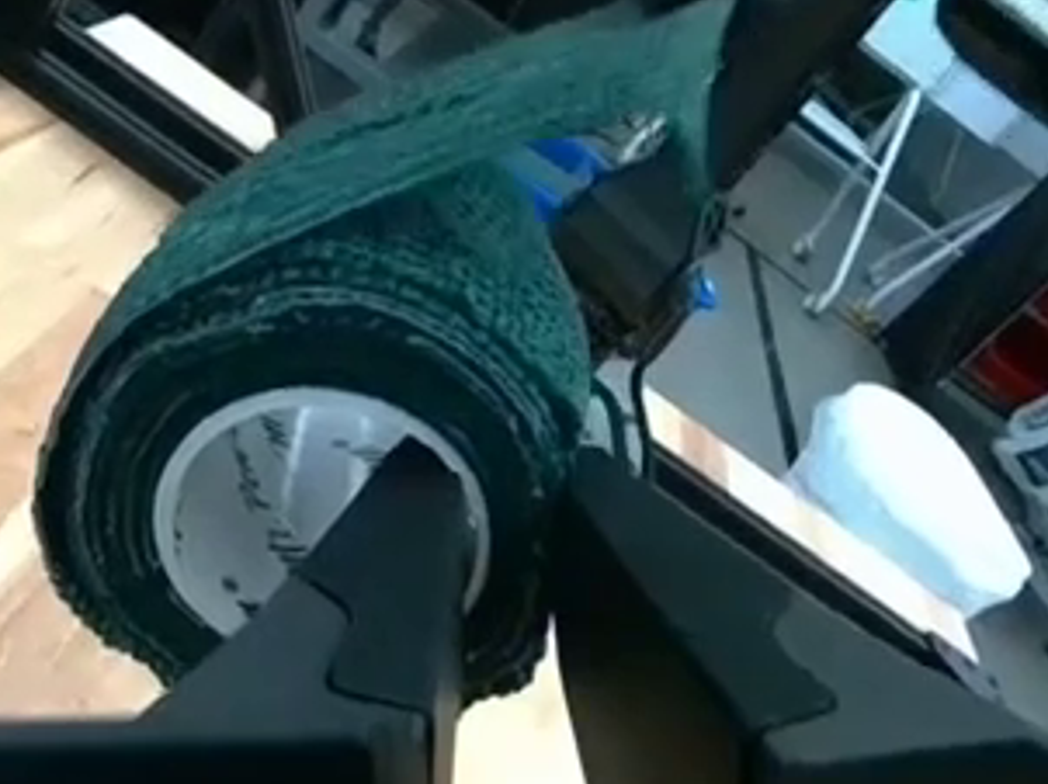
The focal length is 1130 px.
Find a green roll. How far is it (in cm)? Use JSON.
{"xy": [345, 313], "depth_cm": 9.8}
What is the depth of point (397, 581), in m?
0.074
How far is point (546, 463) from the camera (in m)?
0.097
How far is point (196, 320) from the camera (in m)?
0.100
